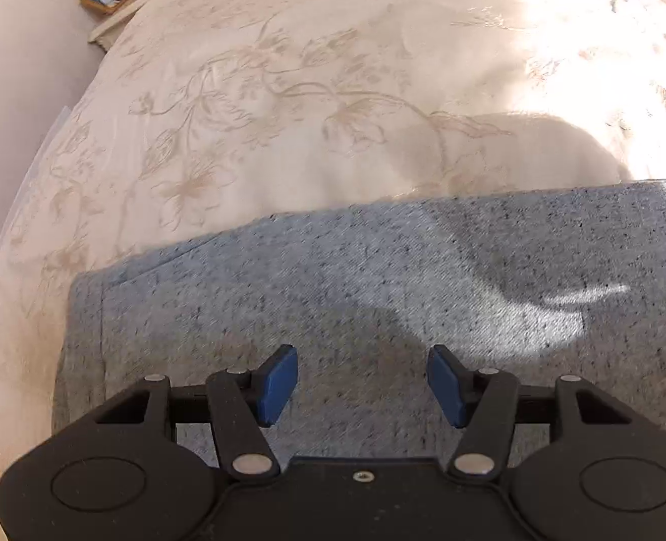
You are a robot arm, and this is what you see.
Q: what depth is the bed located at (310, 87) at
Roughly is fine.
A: 25 centimeters
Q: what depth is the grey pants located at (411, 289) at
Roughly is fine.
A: 17 centimeters
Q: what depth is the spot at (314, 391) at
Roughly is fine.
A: 16 centimeters
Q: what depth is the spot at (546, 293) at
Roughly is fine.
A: 15 centimeters
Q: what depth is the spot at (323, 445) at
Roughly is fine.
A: 15 centimeters
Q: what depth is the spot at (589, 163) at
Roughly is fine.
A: 16 centimeters
